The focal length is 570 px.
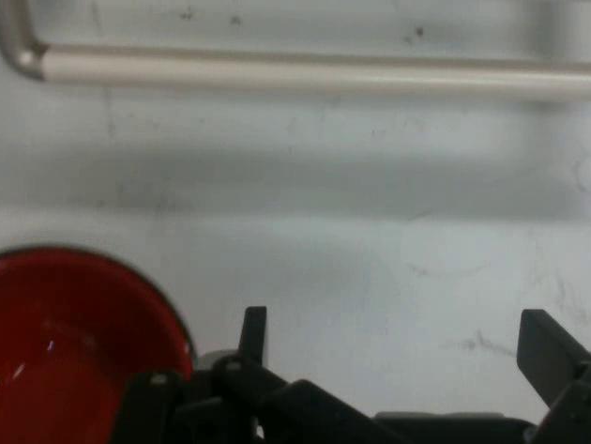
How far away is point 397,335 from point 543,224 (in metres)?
0.119

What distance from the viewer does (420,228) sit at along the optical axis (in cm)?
35.1

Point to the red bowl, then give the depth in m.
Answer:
[69, 344], 0.307 m

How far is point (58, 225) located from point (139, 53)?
12.1 centimetres

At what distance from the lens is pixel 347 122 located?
0.376 metres

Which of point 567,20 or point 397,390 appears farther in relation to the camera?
point 567,20

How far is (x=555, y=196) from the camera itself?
0.363 m

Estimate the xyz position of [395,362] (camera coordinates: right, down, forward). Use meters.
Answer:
(0.056, 0.079, 0.320)

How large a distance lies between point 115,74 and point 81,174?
0.299ft

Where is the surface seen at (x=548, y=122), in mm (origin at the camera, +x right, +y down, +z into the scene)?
(169, -67, 382)

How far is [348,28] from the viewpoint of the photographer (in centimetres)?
40.2

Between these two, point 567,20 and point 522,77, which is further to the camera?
point 567,20

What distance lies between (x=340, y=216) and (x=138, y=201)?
0.408 feet

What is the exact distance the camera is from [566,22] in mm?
413

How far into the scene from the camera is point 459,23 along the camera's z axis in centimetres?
40.8

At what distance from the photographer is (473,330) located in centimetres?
32.9

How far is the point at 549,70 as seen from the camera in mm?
294
